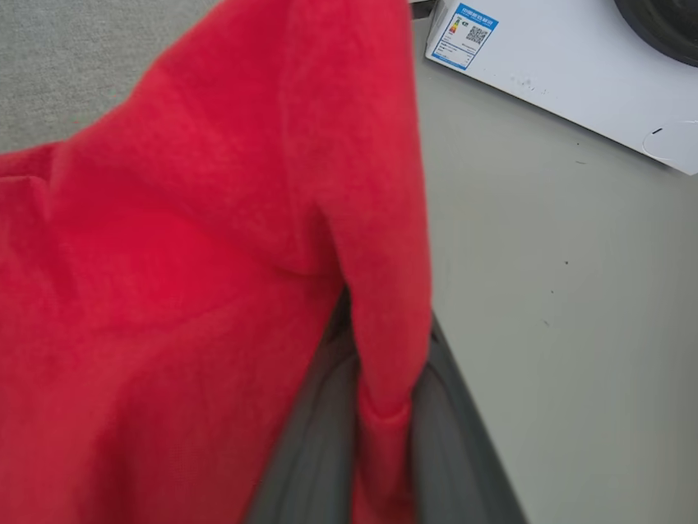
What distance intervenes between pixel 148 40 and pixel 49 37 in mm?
42

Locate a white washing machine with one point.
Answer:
[592,73]

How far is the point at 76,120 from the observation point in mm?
178

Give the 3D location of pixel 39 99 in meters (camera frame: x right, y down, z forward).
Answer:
(-0.134, -0.070, 0.176)

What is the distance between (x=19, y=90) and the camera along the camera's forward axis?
0.175 m

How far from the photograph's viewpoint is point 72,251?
171mm

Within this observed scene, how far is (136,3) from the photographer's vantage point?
0.692ft

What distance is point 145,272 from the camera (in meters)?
0.167

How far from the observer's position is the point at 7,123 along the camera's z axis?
0.170 metres

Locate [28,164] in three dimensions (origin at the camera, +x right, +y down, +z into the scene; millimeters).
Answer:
(-126, -38, 161)

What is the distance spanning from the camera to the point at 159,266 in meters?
0.161

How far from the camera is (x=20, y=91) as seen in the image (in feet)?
0.575
